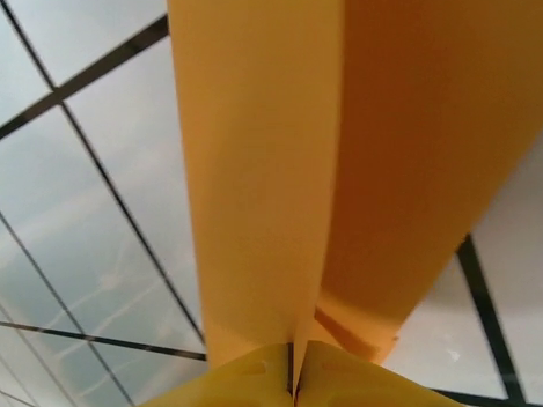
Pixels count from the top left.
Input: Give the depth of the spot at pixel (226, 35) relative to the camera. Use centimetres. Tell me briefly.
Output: Maybe 8.3 cm.
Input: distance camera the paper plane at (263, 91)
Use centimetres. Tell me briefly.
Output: Looks like 8.3 cm.
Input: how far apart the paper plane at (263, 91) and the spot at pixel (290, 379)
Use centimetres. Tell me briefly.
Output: About 5.0 cm apart.
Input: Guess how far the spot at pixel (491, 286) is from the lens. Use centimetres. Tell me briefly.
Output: Depth: 8.4 cm.
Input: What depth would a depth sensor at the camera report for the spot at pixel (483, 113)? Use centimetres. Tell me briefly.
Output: About 6.6 cm.
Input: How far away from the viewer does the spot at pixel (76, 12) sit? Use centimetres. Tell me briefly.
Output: Depth: 10.9 cm.
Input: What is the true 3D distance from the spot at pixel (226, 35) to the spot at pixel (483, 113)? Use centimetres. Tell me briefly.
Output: I get 4.6 cm.
